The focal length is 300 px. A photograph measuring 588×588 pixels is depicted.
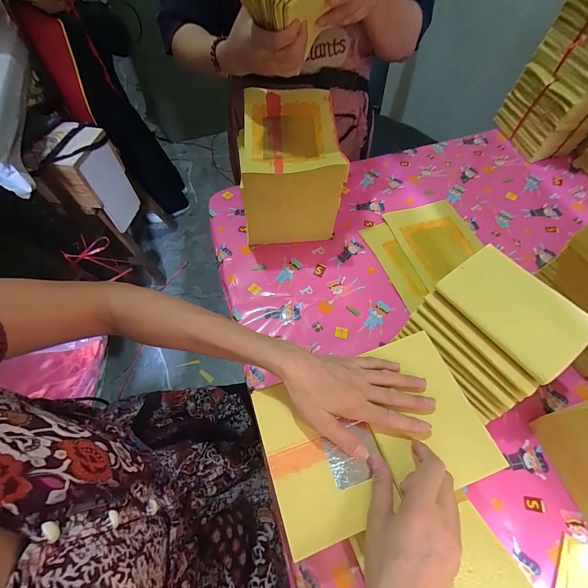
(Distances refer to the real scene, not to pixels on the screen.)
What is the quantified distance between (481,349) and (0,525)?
46.2 cm

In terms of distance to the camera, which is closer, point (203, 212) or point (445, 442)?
point (445, 442)

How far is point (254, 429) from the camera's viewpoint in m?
0.590

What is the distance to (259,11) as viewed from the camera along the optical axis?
15.60 inches

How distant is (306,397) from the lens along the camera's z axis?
303mm

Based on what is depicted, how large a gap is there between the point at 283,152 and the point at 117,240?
1.001 metres

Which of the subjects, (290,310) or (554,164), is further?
(554,164)

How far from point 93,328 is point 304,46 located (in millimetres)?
477

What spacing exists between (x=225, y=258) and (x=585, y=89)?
29.64 inches

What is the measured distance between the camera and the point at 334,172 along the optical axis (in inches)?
17.11

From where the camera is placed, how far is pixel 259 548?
17.78 inches

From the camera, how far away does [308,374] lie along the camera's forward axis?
1.033 ft

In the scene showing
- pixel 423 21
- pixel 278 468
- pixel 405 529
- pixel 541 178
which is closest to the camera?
pixel 405 529

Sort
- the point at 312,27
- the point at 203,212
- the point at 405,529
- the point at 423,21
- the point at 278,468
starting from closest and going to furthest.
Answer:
the point at 405,529
the point at 278,468
the point at 312,27
the point at 423,21
the point at 203,212

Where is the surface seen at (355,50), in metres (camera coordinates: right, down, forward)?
(0.115, -0.459, 0.558)

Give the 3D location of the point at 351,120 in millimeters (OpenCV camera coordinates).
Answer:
(129, -390, 665)

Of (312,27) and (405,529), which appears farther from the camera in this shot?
(312,27)

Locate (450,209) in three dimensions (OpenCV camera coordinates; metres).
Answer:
(0.329, -0.177, 0.622)

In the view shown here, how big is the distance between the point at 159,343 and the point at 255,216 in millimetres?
268

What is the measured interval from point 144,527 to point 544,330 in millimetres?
472

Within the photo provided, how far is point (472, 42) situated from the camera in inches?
45.03

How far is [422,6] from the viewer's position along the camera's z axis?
553 mm

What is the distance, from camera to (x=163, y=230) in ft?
5.130
